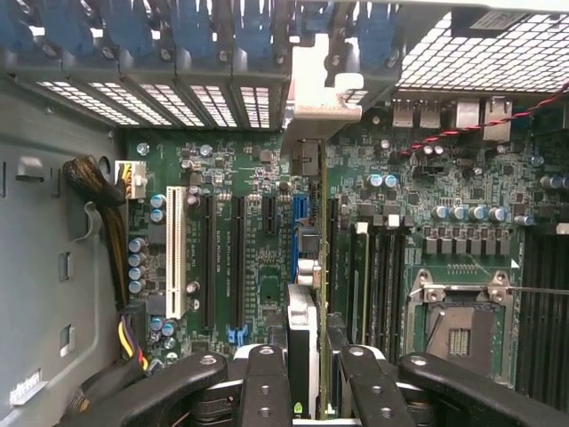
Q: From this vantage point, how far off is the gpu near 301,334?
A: About 12.9 cm.
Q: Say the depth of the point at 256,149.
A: About 23.3 cm.
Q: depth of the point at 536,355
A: About 24.6 cm.
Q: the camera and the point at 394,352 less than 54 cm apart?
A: Yes.
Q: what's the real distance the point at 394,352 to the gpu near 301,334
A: About 14.3 cm.
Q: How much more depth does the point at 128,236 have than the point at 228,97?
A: About 7.9 cm.
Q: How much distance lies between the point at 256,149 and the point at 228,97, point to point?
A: About 7.9 cm.
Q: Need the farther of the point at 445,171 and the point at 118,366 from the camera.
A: The point at 445,171.
